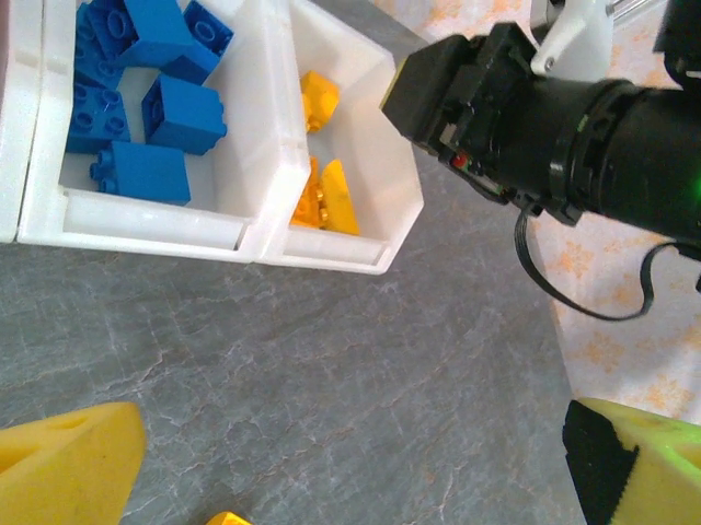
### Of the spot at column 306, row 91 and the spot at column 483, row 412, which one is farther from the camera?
The spot at column 483, row 412 is the more distant one.

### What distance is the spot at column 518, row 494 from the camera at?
43.5 centimetres, roughly.

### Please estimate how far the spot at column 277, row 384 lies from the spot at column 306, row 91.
It's about 23.2 centimetres.

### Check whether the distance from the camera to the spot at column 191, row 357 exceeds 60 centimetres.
no

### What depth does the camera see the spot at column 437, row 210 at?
49.3 centimetres.

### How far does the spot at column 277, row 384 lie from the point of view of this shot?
28.7 centimetres from the camera.

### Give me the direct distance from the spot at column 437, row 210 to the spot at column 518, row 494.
Approximately 31.1 centimetres.

